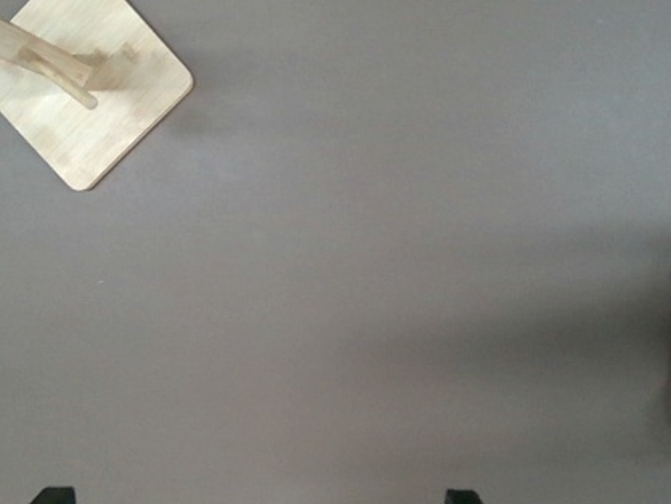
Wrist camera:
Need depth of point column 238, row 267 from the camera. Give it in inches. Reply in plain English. Point column 238, row 267 sits 24.2 in from the camera.
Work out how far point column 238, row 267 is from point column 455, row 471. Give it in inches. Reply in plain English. The distance separating point column 238, row 267 and point column 455, row 471 is roughly 12.0 in.
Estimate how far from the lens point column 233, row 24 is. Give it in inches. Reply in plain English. The camera is separated from point column 233, row 24 by 23.3 in.
